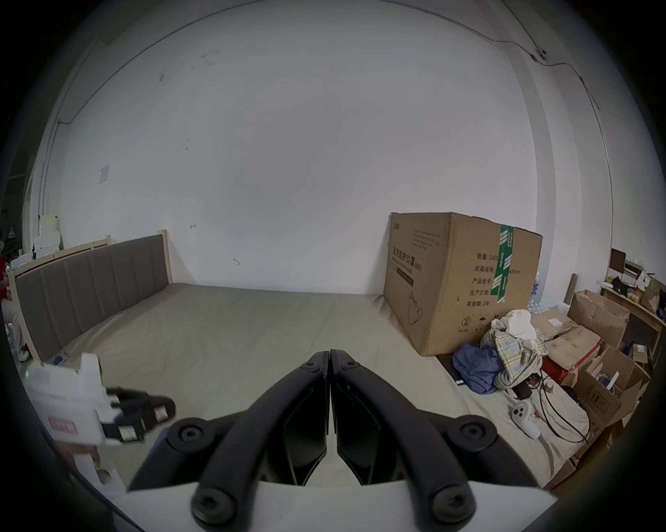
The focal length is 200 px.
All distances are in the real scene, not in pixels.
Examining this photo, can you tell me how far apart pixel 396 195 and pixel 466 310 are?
30.07 inches

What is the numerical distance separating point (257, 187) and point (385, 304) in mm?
989

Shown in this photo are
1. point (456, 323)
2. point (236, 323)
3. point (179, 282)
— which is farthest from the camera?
point (179, 282)

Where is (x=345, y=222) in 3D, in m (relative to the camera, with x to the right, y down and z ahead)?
(0.072, -0.250, 1.107)

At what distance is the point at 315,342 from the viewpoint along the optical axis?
688mm

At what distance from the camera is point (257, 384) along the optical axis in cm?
46.2

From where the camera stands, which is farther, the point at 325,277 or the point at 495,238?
the point at 325,277

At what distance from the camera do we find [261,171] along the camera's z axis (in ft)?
3.347

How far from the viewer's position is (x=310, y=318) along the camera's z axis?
2.814 ft

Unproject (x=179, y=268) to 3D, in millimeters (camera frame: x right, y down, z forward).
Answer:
(-1104, 19, 1142)

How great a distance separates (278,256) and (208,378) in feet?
2.632

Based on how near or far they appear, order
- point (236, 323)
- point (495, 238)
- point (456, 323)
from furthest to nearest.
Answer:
point (236, 323), point (456, 323), point (495, 238)

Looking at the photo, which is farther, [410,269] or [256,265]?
[256,265]

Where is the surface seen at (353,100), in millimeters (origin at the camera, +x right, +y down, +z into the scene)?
(123, -994, 915)

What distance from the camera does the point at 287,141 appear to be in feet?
3.215

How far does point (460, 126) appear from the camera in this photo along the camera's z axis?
3.082 feet

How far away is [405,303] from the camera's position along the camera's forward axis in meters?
0.826

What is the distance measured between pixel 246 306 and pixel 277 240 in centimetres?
42.1

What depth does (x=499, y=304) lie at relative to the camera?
0.564m

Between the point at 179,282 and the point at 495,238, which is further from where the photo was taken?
the point at 179,282

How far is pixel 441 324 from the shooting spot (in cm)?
58.3

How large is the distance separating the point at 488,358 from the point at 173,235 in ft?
5.895

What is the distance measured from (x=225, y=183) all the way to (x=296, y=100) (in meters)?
0.671
